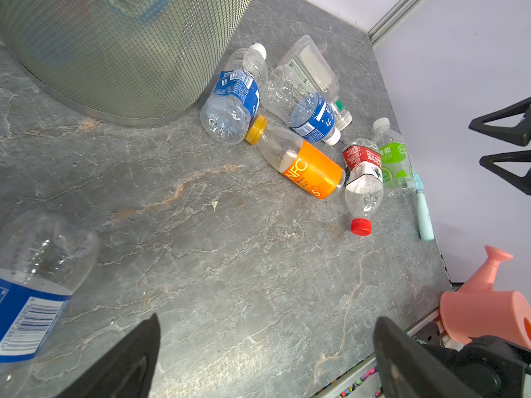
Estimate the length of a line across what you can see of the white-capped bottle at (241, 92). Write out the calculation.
Actual size ≈ 5.9 cm
Edge pixels: (217, 81), (259, 101)
Apparent size = √((259 - 217)² + (101 - 81)²) = 47 px
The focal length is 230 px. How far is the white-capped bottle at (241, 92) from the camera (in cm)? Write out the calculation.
Depth = focal length · actual size / apparent size = 230 · 5.9 / 47 = 28.9 cm
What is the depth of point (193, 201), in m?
0.288
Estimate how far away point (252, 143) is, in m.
0.332
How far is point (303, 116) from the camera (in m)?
0.364
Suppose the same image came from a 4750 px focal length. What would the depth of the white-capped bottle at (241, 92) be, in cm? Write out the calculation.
Depth = focal length · actual size / apparent size = 4750 · 5.9 / 47 = 596.3 cm
